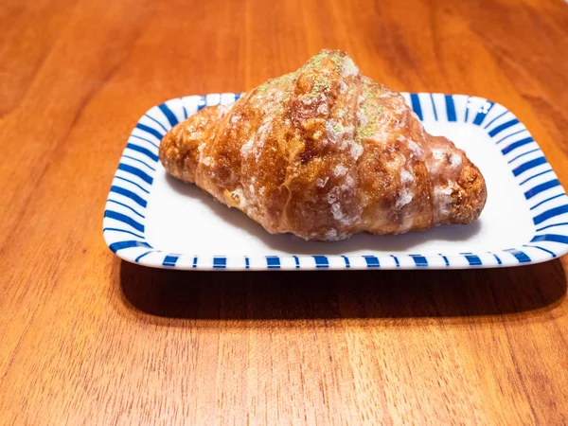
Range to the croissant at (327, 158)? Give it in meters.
Maybe 0.297 m.
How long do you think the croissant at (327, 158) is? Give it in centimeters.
around 14.0 cm
